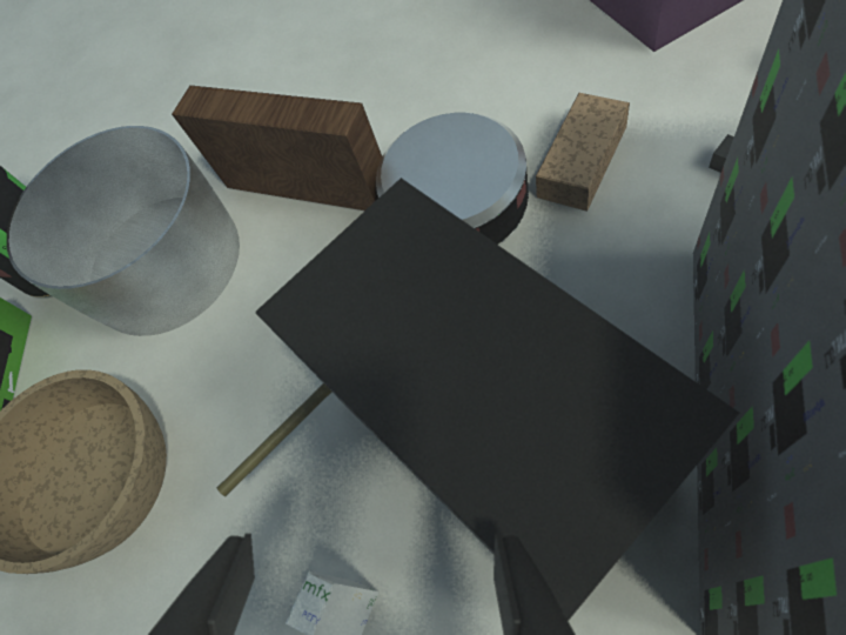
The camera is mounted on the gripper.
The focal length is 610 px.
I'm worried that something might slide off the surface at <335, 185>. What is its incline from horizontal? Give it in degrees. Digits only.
90
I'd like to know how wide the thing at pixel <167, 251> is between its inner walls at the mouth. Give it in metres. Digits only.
0.106
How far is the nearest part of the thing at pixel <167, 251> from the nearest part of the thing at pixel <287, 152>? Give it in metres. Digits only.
0.010
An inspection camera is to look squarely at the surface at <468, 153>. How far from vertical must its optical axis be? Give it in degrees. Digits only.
0
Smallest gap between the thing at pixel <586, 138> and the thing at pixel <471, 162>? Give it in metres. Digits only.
0.005
